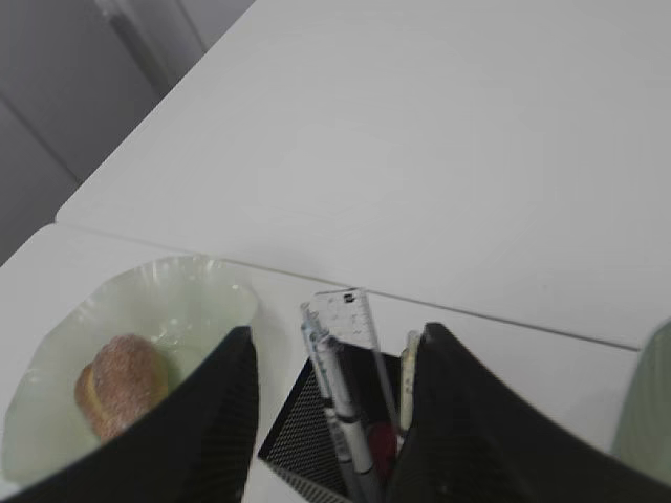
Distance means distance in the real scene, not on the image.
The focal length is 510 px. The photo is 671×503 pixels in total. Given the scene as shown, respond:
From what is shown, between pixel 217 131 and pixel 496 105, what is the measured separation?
0.39m

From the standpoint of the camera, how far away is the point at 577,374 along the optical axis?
1.116 feet

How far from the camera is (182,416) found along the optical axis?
0.08 m

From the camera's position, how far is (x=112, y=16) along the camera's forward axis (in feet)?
4.46

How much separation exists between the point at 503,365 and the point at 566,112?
10.91 inches

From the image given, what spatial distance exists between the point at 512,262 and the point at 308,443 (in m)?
0.22

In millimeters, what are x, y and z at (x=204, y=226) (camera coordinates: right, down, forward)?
(-154, -5, 599)

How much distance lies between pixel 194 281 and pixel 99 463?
0.42 meters

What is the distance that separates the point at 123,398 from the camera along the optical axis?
386mm

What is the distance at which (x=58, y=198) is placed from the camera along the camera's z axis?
1142mm

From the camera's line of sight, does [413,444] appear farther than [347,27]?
No

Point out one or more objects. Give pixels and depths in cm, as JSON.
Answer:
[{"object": "ruler", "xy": [356, 321], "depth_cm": 27.5}]

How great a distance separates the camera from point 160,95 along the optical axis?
147.2cm

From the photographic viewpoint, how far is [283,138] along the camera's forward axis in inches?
26.24

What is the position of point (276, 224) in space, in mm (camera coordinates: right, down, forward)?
(-66, -7, 556)

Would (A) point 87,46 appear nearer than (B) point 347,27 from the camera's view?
No

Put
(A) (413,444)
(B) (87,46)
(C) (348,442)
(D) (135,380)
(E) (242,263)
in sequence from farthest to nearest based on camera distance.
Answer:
(B) (87,46) → (E) (242,263) → (D) (135,380) → (C) (348,442) → (A) (413,444)

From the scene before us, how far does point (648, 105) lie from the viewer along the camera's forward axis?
47.4 cm
